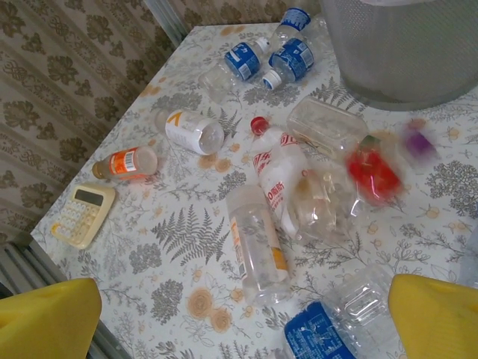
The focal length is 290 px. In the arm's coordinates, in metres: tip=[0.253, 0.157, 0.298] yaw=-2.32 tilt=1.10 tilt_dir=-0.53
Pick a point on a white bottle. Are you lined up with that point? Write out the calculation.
White bottle: at (261, 261)
Going straight down, the gripper lands at: (346, 349)
Offset right in the image ≈ -0.076 m
Offset up in the image ≈ 0.093 m
Image right, in the arm's axes = (cos(yaw), sin(yaw)) = (cos(-2.32), sin(-2.32)) = (-0.681, -0.732)
Image up, in the arm's axes = (-sin(yaw), cos(yaw)) = (0.732, -0.681)
Move = offset right × image right + offset up × image up = -0.076 × (-0.681, -0.732) + 0.093 × (0.732, -0.681) = (0.120, -0.008) m
Goal = tip + move = (0.253, 0.157) + (0.120, -0.008) = (0.373, 0.149) m
Length of the move = √(0.120² + (-0.008)²) = 0.120 m
Lined up (within 0.02 m)? 0.120 ≥ 0.02, so no
